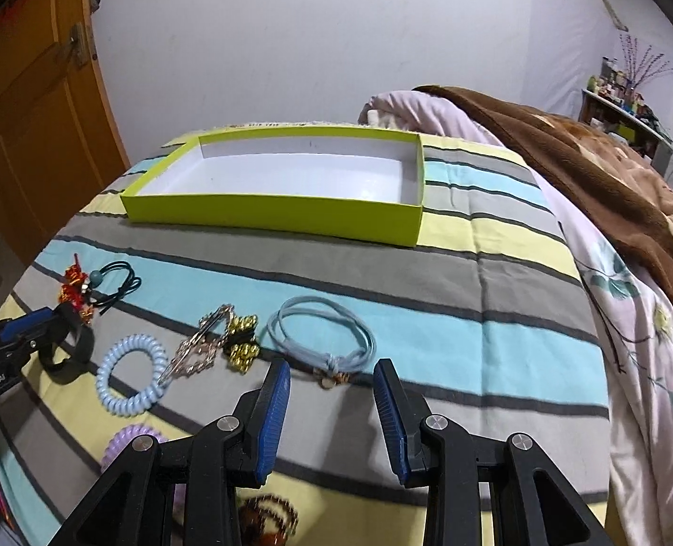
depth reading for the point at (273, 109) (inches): 44.4
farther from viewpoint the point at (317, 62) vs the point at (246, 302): point at (317, 62)
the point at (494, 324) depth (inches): 5.9
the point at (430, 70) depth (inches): 43.5
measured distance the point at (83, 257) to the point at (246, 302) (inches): 8.4
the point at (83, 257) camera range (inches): 8.5
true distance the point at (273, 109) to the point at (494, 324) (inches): 50.8
